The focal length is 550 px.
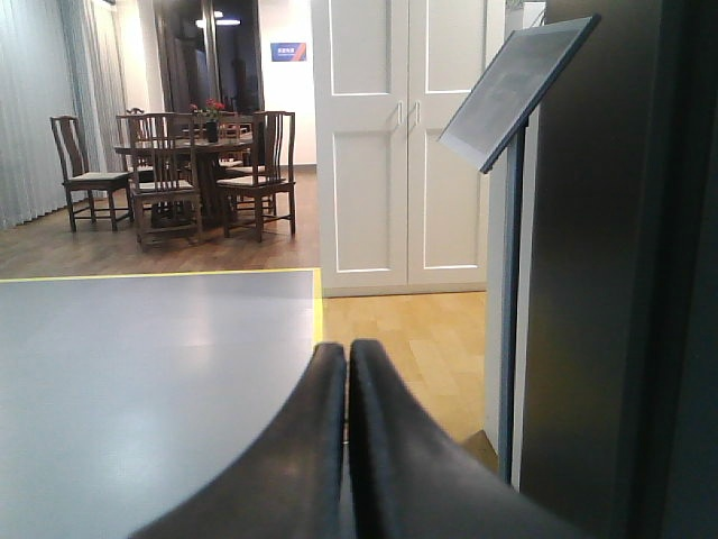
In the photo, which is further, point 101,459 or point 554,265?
point 101,459

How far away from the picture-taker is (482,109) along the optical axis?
81.6 cm

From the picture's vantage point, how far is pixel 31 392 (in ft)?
7.218

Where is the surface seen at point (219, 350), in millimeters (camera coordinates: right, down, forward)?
(-573, 482, 2508)

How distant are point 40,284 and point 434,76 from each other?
2.758 m

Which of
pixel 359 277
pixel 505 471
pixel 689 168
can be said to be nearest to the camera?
pixel 689 168

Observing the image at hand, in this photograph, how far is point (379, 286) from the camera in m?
3.189

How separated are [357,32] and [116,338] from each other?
1.944 m

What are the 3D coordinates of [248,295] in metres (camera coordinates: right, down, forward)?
(-0.566, 0.300, 3.203)

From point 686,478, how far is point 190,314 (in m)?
2.849

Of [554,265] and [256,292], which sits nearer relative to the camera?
[554,265]

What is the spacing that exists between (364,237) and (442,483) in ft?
10.086

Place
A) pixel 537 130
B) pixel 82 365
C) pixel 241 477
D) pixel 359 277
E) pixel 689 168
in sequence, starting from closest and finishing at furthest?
pixel 241 477 → pixel 689 168 → pixel 537 130 → pixel 82 365 → pixel 359 277

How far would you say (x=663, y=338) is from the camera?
12.06 inches

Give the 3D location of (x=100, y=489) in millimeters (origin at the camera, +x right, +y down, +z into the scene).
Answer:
(-709, 706, 1611)

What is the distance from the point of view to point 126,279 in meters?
3.625

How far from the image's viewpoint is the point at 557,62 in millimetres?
636

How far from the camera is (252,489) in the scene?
0.066 metres

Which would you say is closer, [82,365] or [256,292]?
[82,365]

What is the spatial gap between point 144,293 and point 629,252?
3.300 meters

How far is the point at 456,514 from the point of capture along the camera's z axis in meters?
0.061

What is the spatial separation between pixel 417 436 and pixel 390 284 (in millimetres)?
3120

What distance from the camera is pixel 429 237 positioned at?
3.131 m
